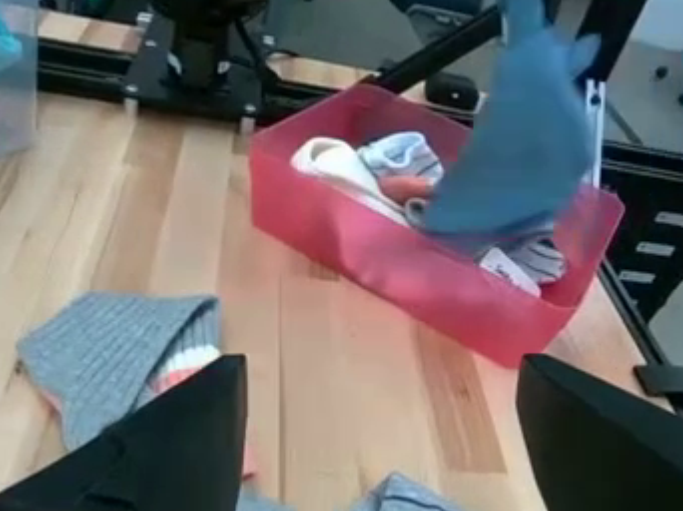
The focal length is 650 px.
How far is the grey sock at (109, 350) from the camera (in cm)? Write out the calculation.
Real span ≈ 9.2 cm
Opposite edges: (49, 392), (190, 297)
Apparent span = √((190 − 49)² + (392 − 297)²) = 170 px
Depth = focal length × real span / apparent span = 650 × 9.2 / 170 = 35.2 cm
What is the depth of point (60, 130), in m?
0.54
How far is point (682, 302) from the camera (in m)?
1.99
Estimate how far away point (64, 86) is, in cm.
58.4
